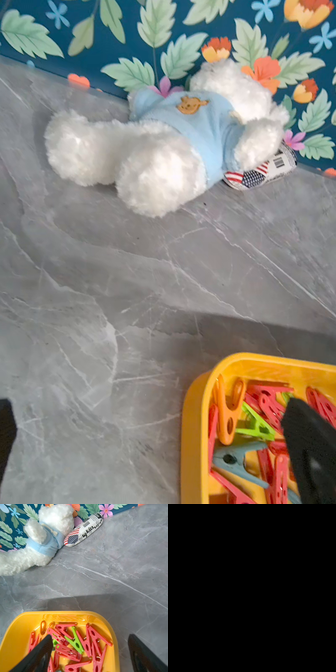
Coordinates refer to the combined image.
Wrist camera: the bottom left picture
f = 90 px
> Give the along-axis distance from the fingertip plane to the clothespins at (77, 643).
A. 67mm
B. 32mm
A
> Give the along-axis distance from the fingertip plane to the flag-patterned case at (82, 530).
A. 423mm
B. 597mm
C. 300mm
C
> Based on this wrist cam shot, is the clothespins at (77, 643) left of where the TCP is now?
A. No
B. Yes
B
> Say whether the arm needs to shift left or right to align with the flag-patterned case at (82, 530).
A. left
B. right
A
